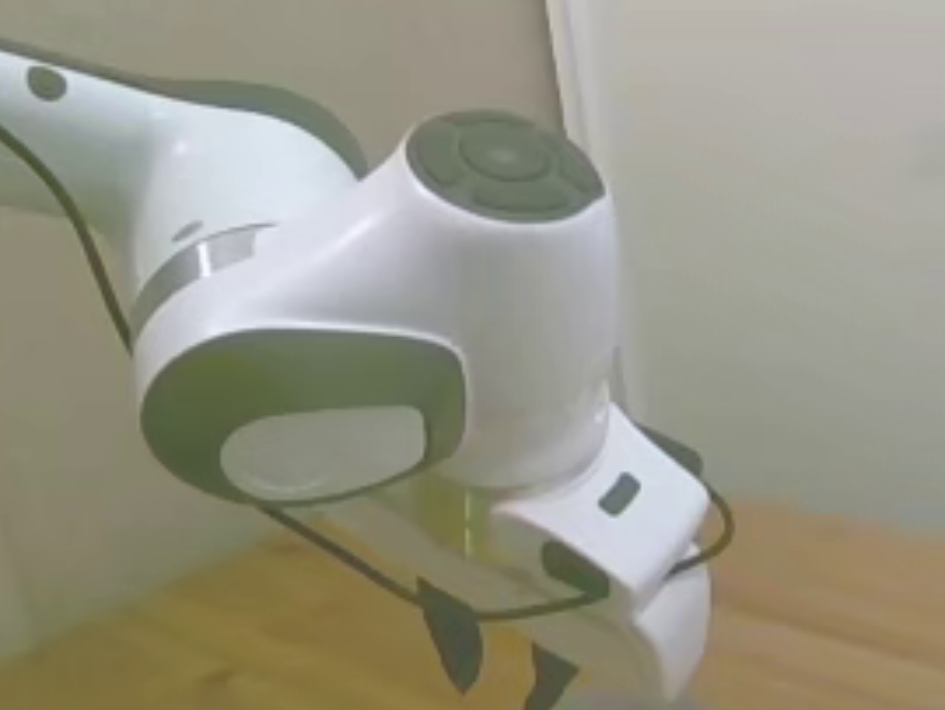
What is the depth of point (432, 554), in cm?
63.2
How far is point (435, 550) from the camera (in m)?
0.63
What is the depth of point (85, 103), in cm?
50.4
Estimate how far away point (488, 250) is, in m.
0.46
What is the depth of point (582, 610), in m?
0.59
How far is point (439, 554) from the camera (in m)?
0.63
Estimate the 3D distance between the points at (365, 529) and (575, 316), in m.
0.22
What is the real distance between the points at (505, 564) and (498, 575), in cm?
0.8
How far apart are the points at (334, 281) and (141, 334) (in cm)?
7.8
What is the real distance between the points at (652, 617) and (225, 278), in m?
0.22
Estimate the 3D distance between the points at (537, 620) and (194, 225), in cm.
24.0
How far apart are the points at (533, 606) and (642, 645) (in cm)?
5.9
